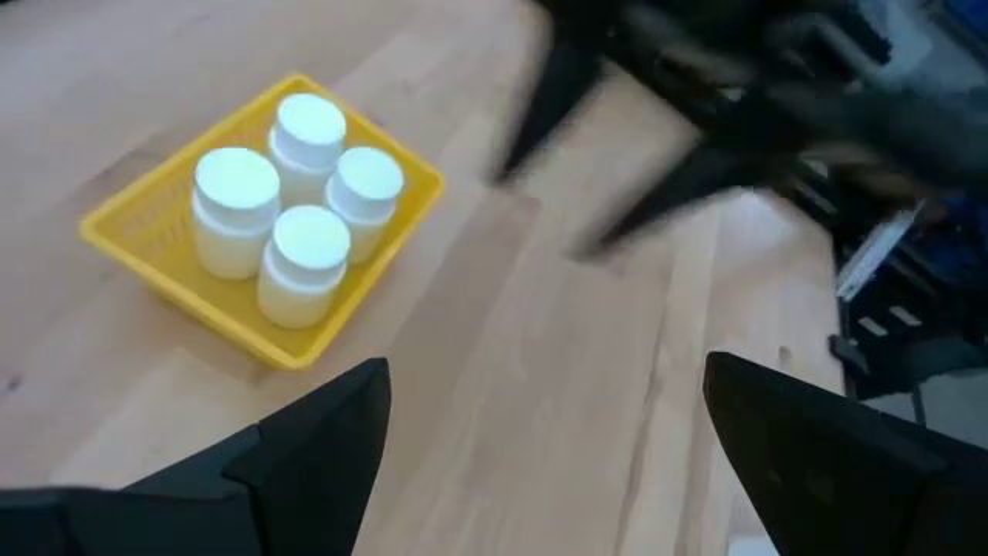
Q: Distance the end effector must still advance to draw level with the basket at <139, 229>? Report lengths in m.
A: The basket at <139, 229> is 0.147 m ahead.
